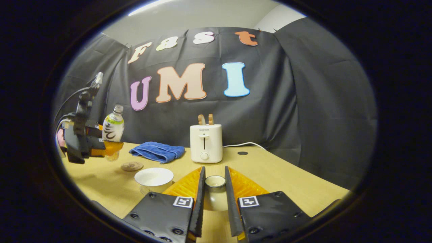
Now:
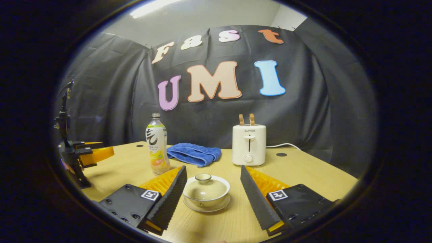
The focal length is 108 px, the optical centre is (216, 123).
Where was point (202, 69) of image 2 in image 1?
[171, 70]
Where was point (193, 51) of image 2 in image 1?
[166, 53]
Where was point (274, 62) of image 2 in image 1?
[242, 64]
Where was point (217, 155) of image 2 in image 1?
[179, 153]
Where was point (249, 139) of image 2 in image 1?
[204, 138]
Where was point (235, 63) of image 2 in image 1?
[203, 65]
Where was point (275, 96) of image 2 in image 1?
[239, 97]
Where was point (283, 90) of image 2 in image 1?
[247, 91]
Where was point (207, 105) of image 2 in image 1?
[174, 105]
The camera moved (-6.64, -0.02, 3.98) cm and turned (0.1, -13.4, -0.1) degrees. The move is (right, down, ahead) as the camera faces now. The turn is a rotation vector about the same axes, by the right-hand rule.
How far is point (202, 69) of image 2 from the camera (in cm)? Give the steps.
Same point in image 1: (171, 70)
Lens distortion: too large to triangulate
Estimated depth: about 69.9 cm
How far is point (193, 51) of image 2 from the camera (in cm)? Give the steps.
Same point in image 1: (166, 53)
Lens distortion: too large to triangulate
Estimated depth: about 72.9 cm
